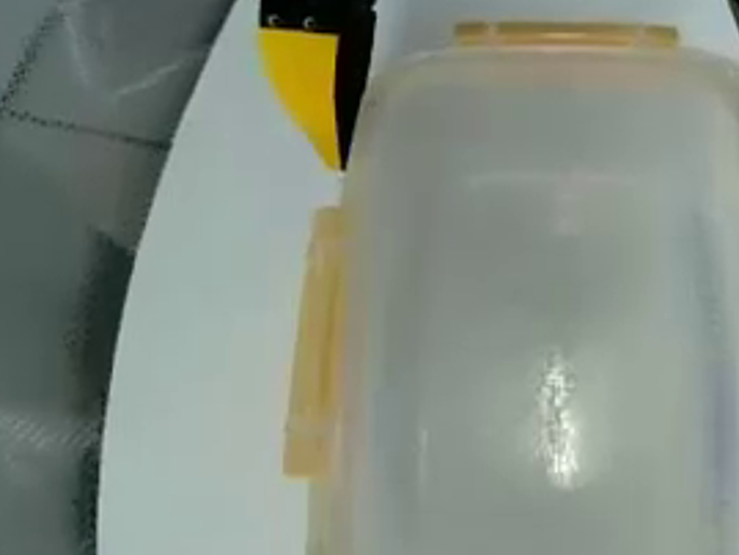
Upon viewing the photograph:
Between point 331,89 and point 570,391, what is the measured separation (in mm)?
96

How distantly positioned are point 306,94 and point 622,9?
17.9cm

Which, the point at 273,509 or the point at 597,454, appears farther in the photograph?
the point at 273,509

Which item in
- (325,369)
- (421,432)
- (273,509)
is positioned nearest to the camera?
(325,369)

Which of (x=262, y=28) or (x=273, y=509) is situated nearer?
(x=262, y=28)

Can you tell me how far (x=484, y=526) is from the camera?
0.127 metres

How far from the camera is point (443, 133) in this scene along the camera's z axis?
16.8cm

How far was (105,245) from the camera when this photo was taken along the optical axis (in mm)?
283

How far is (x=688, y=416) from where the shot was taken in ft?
0.415

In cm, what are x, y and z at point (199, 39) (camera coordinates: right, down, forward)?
(-11.1, -14.3, 32.4)

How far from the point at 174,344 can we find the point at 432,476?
0.433 ft

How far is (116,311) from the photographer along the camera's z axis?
0.265 meters

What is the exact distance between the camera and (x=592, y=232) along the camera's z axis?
0.499 ft

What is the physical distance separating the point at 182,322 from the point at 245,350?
0.035 m

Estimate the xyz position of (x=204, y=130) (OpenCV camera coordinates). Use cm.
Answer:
(-8.3, -7.1, 27.0)

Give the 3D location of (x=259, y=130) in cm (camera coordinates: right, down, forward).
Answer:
(-5.3, -6.7, 25.8)

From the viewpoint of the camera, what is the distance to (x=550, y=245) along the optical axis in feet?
0.505

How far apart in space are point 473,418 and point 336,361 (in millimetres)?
43

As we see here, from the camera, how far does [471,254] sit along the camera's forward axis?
15.9 cm

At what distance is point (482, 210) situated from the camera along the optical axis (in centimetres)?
16.2

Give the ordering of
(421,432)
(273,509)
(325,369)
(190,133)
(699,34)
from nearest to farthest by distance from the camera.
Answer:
(325,369) → (421,432) → (273,509) → (699,34) → (190,133)

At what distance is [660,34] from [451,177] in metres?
0.071

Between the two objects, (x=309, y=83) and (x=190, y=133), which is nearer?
(x=309, y=83)
